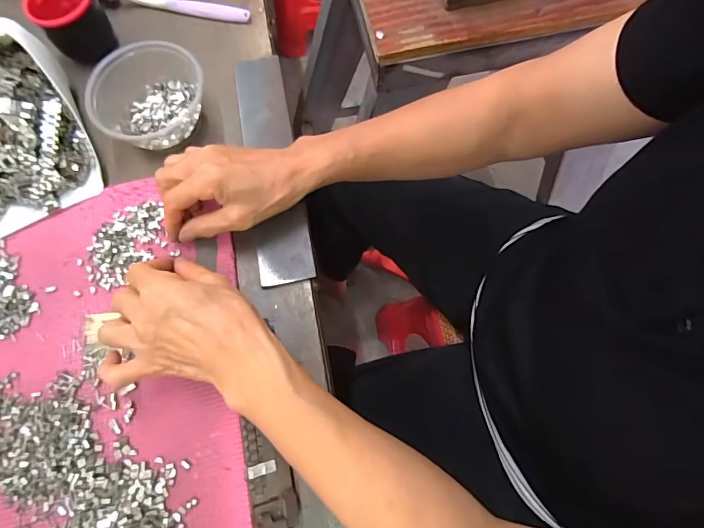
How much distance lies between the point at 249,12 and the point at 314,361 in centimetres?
38.1

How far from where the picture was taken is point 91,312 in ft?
1.104

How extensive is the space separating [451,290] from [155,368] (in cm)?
43.2

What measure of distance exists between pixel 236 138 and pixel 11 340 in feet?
0.882

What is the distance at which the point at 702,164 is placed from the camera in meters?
0.216

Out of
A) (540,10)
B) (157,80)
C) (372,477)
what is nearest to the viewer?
(372,477)

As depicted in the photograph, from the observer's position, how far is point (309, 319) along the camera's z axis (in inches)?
13.88

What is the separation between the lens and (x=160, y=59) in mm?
391

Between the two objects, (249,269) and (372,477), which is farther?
(249,269)

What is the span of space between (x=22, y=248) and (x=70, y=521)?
0.764 feet

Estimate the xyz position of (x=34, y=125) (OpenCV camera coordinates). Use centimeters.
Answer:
(-28.9, -12.5, 34.6)

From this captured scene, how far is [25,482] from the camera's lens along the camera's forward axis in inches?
11.64

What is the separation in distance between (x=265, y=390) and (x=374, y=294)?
2.603 feet

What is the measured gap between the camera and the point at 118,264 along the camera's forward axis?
345 mm

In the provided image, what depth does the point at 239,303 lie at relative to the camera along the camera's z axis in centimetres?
27.7

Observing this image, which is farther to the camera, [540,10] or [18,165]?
[540,10]

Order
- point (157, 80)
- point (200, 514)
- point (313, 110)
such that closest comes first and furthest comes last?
point (200, 514), point (157, 80), point (313, 110)

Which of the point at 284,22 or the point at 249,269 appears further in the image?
the point at 284,22

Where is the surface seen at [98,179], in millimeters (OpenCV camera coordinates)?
(-244, -81, 371)

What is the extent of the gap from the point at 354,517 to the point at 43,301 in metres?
0.311

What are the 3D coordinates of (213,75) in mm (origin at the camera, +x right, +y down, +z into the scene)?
(-152, -205, 427)

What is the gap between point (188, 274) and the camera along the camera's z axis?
0.309 metres

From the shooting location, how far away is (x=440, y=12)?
1.598 ft
